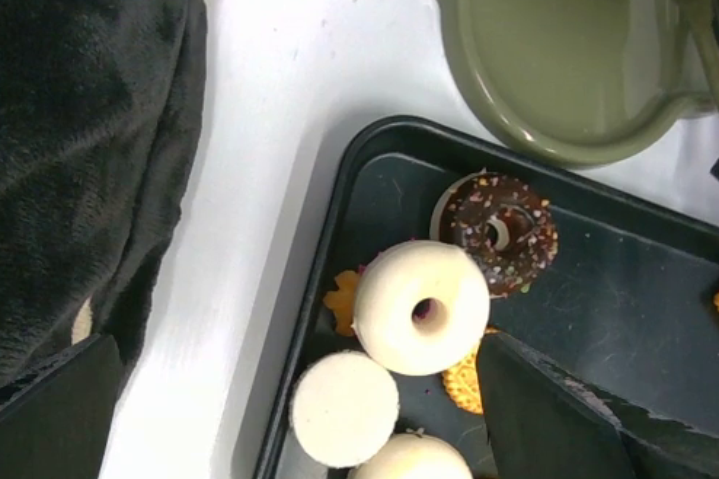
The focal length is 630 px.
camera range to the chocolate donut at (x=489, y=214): 33 centimeters
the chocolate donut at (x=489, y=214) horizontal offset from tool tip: right: 10 centimeters
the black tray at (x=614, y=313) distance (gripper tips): 30 centimeters
